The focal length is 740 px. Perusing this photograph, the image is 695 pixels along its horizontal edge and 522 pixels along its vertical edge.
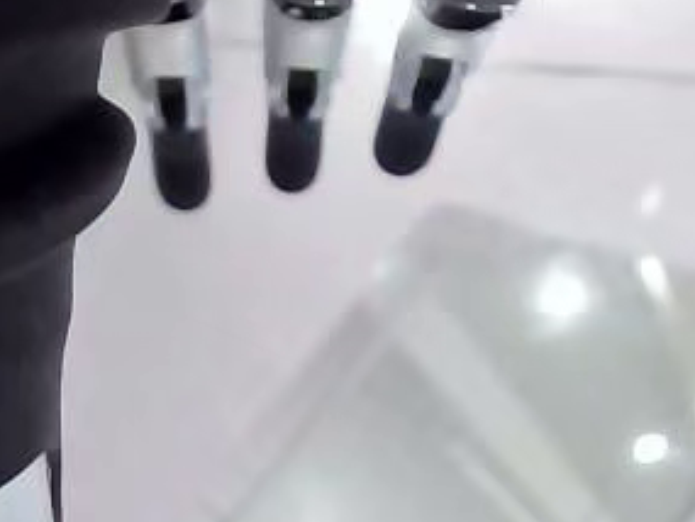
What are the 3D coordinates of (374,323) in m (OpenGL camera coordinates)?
(0.034, -0.075, -0.904)

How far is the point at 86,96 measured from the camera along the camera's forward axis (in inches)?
3.20

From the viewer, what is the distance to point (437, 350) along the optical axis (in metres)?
0.830

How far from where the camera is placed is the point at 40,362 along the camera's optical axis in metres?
0.097

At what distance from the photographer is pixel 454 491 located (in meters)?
0.725

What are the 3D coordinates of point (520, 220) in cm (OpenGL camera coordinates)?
(20.1, 4.7, -86.2)

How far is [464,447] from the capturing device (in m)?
0.746

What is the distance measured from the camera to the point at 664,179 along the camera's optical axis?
780 mm

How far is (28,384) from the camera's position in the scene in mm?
98

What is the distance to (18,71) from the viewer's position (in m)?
0.071

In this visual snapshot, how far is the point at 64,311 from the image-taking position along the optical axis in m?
0.099
